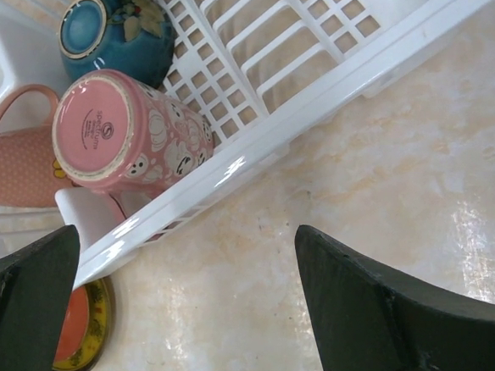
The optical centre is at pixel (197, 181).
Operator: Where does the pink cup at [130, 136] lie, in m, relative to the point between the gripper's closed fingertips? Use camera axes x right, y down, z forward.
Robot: -0.040, -0.050, 0.094
